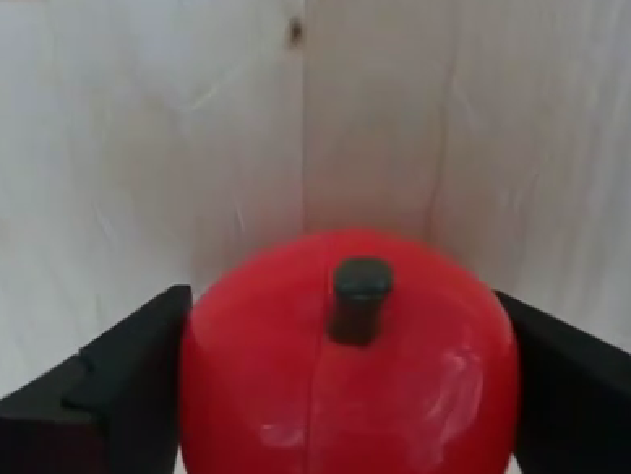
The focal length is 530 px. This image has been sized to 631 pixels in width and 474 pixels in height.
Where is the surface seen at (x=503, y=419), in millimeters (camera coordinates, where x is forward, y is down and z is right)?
(79, 27, 28)

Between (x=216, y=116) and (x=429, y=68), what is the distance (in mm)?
40

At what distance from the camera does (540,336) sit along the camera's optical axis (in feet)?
0.278

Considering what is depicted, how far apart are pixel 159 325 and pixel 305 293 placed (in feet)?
0.084

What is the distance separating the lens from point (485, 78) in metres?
0.095

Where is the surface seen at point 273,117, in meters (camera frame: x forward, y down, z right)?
(0.097, -0.022, -0.008)

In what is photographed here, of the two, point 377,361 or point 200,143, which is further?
point 200,143

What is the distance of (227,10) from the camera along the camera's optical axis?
0.295ft

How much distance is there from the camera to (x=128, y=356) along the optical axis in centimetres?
7.4

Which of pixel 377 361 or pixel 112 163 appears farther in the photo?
pixel 112 163

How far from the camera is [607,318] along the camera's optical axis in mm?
114

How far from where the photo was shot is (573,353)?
7.8 centimetres

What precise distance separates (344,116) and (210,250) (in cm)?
3.9

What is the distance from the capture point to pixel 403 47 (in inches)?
3.64

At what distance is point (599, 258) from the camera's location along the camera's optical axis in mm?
109

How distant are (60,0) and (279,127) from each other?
4.4 centimetres

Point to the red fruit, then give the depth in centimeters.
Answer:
(349, 372), 7.4 centimeters
